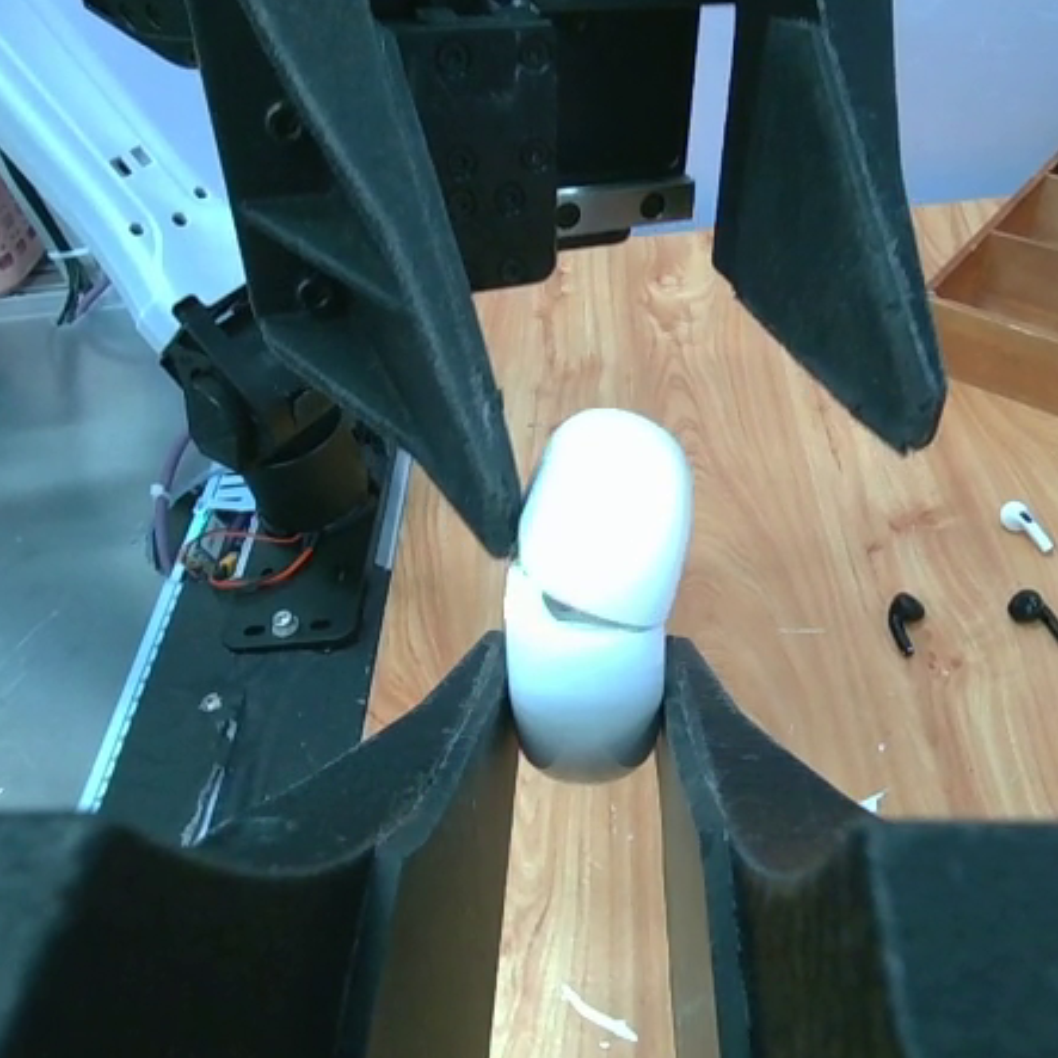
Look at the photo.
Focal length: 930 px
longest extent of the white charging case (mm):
49
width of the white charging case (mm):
21
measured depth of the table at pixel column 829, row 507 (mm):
504
